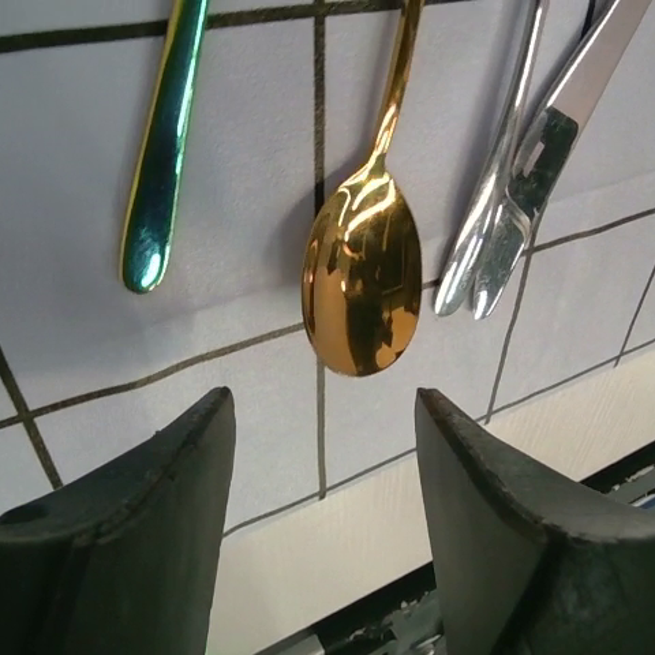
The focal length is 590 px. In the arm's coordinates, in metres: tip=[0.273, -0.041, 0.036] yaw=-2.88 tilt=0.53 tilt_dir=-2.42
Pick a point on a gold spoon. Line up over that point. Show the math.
Gold spoon: at (362, 259)
Going straight down, the gripper lands at: (278, 338)
Error right in the picture ≈ 0.017 m
Error up in the picture ≈ 0.031 m
Picture right, in the arm's axes = (cos(yaw), sin(yaw)) = (cos(-2.88), sin(-2.88)) = (-0.966, -0.259)
Picture up, in the arm's axes = (-sin(yaw), cos(yaw)) = (0.259, -0.966)
Move = error right × picture right + error up × picture up = 0.017 × (-0.966, -0.259) + 0.031 × (0.259, -0.966) = (-0.008, -0.034) m
Goal = tip + move = (0.273, -0.041) + (-0.008, -0.034) = (0.265, -0.075) m
Length of the move = √((-0.008)² + (-0.034)²) = 0.035 m
Lined up before the move (within 0.02 m)? 0.035 ≥ 0.02, so no
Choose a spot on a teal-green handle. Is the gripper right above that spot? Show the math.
Teal-green handle: at (148, 231)
Going straight down, the gripper lands at: (278, 338)
Error right in the picture ≈ -0.031 m
Error up in the picture ≈ 0.044 m
Picture right, in the arm's axes = (cos(yaw), sin(yaw)) = (cos(-2.88), sin(-2.88)) = (-0.966, -0.259)
Picture up, in the arm's axes = (-sin(yaw), cos(yaw)) = (0.259, -0.966)
Move = error right × picture right + error up × picture up = -0.031 × (-0.966, -0.259) + 0.044 × (0.259, -0.966) = (0.041, -0.034) m
Goal = tip + move = (0.273, -0.041) + (0.041, -0.034) = (0.314, -0.075) m
Length of the move = √(0.041² + (-0.034)²) = 0.053 m
Lined up (within 0.02 m)? 0.053 ≥ 0.02, so no
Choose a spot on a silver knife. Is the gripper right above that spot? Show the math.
Silver knife: at (554, 130)
Going straight down, the gripper lands at: (278, 338)
Error right in the picture ≈ 0.090 m
Error up in the picture ≈ 0.047 m
Picture right, in the arm's axes = (cos(yaw), sin(yaw)) = (cos(-2.88), sin(-2.88)) = (-0.966, -0.259)
Picture up, in the arm's axes = (-sin(yaw), cos(yaw)) = (0.259, -0.966)
Move = error right × picture right + error up × picture up = 0.090 × (-0.966, -0.259) + 0.047 × (0.259, -0.966) = (-0.075, -0.069) m
Goal = tip + move = (0.273, -0.041) + (-0.075, -0.069) = (0.198, -0.110) m
Length of the move = √((-0.075)² + (-0.069)²) = 0.102 m
Lined up (within 0.02 m)? 0.102 ≥ 0.02, so no
